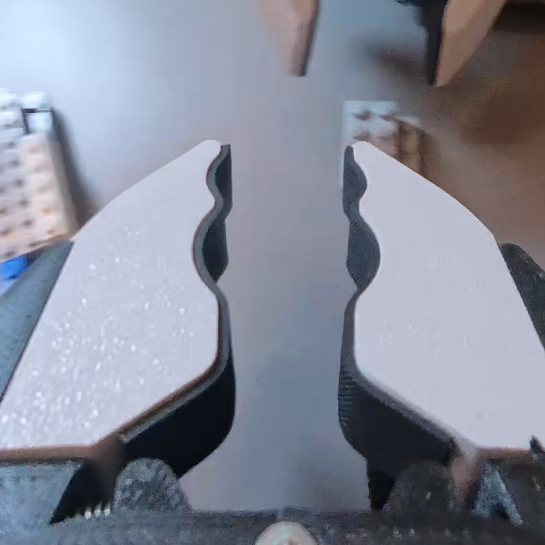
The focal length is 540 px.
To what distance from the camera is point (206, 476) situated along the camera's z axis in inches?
6.59

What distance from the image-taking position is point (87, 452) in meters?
0.07

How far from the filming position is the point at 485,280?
8.7 centimetres

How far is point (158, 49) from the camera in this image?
0.687 ft

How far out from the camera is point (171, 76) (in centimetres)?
20.5

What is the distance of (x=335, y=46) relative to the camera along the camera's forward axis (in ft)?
0.65
